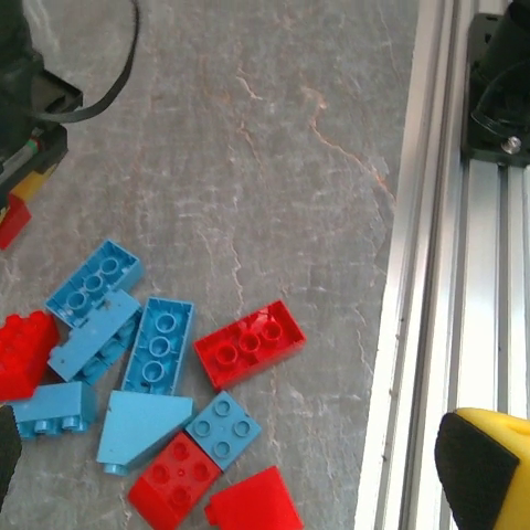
If the photo were rotated 90 degrees clockwise, would the glossy red lego at pixel (257, 341) appear below or above the smooth light blue lego at pixel (155, 367)? -> below
Rotate the picture 90 degrees anticlockwise: which edge, top or bottom, is the smooth light blue lego at pixel (155, 367) now closer to? -> bottom
